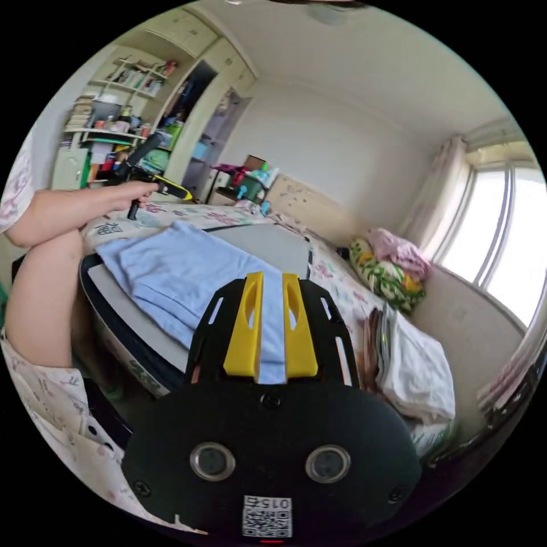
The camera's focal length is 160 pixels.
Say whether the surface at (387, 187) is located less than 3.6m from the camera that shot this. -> yes
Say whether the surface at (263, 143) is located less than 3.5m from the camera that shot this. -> yes
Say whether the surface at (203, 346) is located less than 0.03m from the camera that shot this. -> no
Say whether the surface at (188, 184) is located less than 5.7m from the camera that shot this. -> yes
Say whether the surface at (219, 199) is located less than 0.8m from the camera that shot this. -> no
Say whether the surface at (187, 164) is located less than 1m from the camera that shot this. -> no
